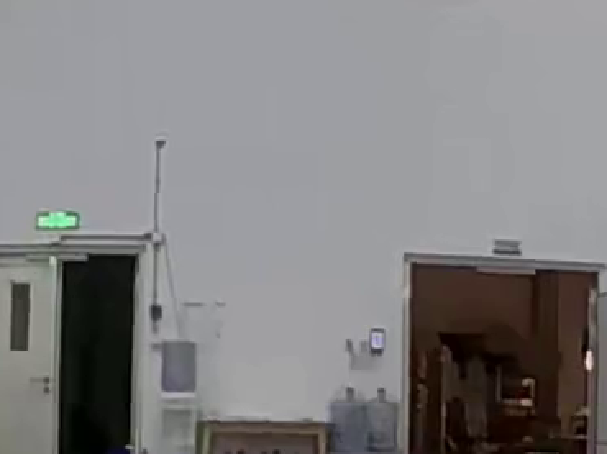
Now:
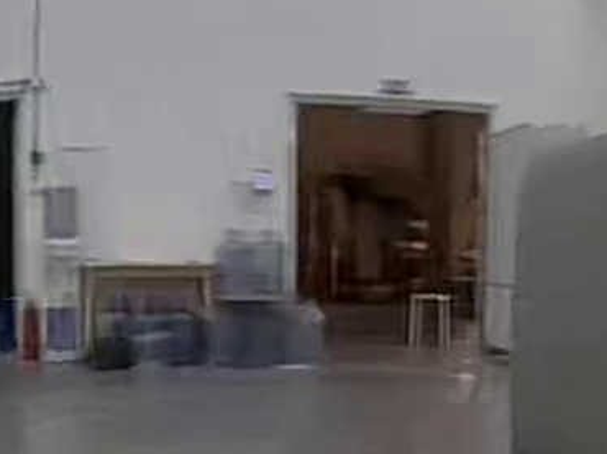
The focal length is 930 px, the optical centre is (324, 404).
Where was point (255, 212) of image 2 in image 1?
[368, 370]
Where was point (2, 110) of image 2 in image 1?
[123, 264]
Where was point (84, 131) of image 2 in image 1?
[202, 287]
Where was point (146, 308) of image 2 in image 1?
out of view
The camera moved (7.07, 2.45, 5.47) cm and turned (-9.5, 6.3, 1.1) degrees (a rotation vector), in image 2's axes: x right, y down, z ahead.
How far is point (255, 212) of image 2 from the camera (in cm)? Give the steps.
Match in image 1: (368, 370)
Lens distortion: small
Corrected for the turn = (368, 370) rotated by (9.5, -6.3, -1.1) degrees = (263, 213)
Disparity in x = 263 - 255 = 8 px, too small to triangulate
Depth ≈ 723.4 cm
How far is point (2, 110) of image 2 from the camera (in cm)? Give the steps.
Match in image 1: (123, 264)
Lens distortion: too large to triangulate
Depth ≈ 690.7 cm
